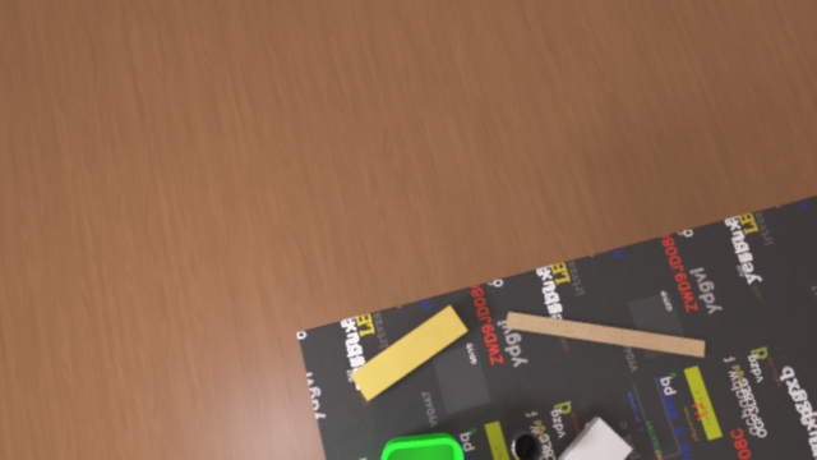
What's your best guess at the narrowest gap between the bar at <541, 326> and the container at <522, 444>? 10.6 centimeters
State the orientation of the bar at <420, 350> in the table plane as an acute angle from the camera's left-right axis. 34 degrees
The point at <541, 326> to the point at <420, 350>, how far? 13.9 centimeters
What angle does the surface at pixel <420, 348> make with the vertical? 90 degrees
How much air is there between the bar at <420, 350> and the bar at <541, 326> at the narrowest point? 4.6 centimeters
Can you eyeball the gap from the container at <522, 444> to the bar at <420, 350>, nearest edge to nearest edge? 11.4 centimeters
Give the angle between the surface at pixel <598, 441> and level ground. 0 degrees
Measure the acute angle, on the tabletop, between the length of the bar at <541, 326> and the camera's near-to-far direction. 82 degrees
